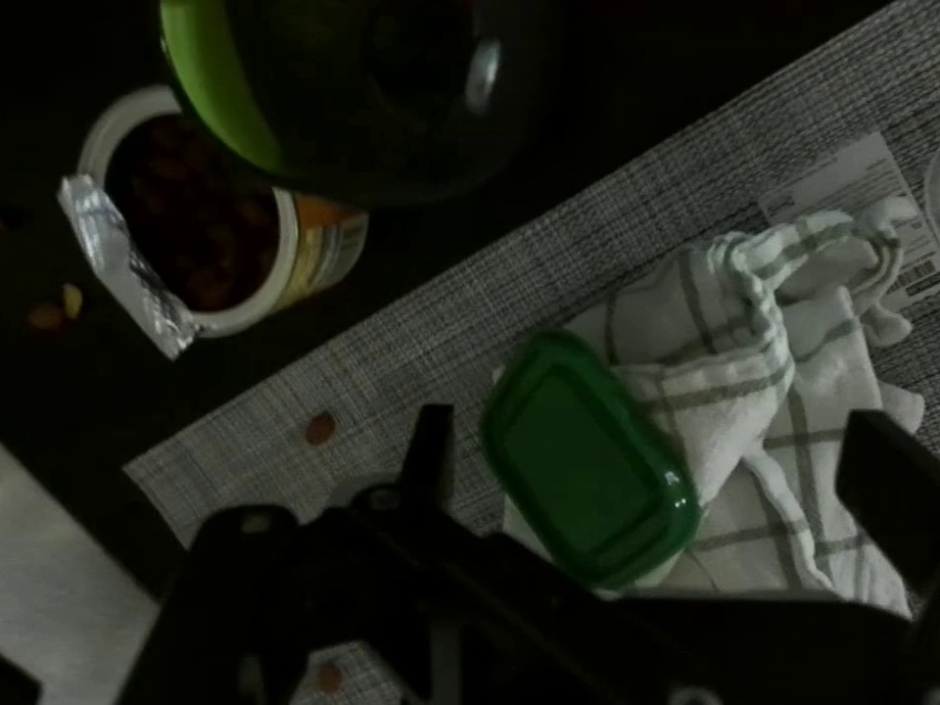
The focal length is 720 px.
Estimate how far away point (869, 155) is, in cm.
24.7
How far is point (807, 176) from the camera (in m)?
0.253
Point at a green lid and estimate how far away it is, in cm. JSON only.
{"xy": [585, 461], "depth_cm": 25.2}
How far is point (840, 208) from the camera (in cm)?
25.4
